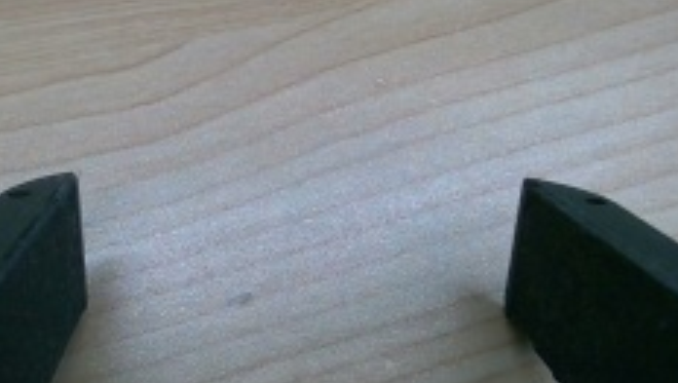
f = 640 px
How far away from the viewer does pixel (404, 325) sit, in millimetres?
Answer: Around 117 mm.
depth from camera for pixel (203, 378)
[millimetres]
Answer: 107 mm, roughly.
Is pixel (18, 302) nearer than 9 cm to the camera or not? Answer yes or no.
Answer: yes
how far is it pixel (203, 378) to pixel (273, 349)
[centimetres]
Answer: Roughly 1.3 cm in a straight line.
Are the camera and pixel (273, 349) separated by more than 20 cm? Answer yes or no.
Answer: no
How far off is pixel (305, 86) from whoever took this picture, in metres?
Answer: Approximately 0.134 m.
